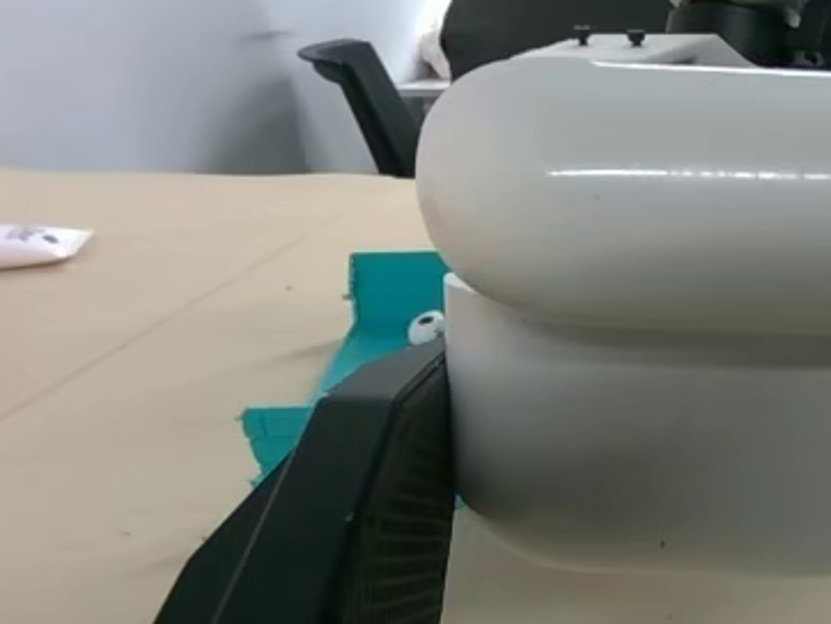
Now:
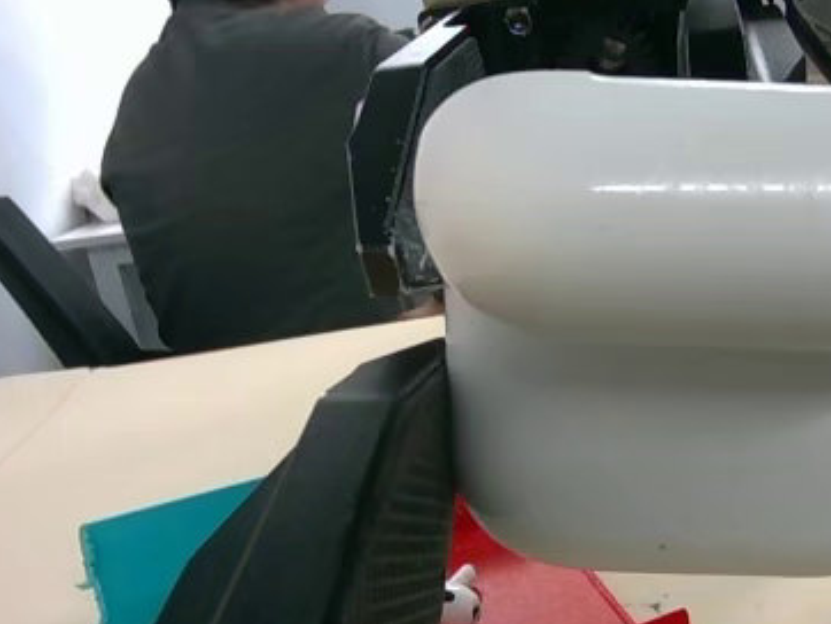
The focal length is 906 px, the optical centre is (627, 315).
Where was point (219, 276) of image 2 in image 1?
hidden
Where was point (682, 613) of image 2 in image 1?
hidden
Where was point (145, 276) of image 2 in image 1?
hidden
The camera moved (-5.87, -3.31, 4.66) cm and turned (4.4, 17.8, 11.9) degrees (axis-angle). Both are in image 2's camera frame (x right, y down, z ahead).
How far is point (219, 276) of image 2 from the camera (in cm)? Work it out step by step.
Match in image 1: hidden, so can't triangulate
Depth ≈ 93.4 cm
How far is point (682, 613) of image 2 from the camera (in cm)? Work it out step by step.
Match in image 1: hidden, so can't triangulate
Depth ≈ 22.5 cm
